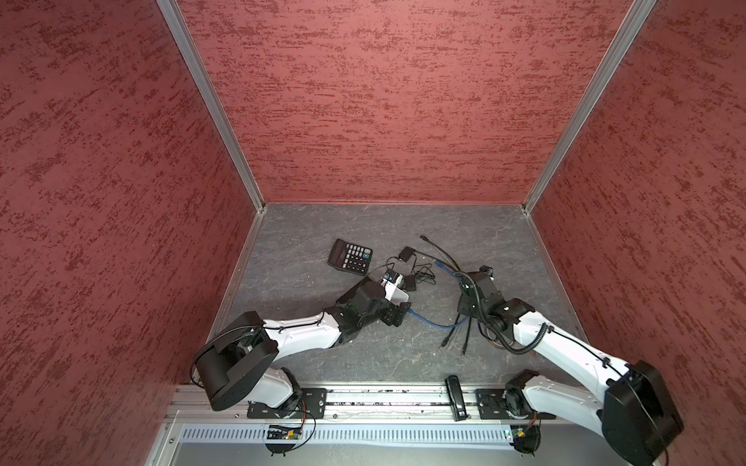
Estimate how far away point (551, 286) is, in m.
1.00
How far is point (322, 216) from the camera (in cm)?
120.0
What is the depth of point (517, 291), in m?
0.98
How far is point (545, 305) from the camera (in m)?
0.95
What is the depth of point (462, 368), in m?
0.82
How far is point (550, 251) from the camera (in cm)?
113.9
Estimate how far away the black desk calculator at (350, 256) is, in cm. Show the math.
True size: about 11.7 cm
Edges: (345, 271), (354, 242)
Apparent size = sqrt((354 - 345)^2 + (271 - 242)^2) = 30 px
Focal length: about 280 px
Depth = focal length * true size / apparent size = 280 * 11.7 / 30 = 109.2 cm
